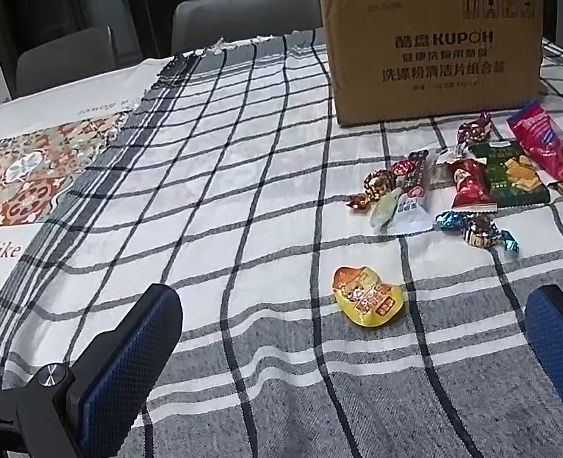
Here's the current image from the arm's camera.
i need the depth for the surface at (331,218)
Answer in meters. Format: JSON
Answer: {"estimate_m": 0.327}
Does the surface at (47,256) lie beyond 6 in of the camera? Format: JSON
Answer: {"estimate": true}
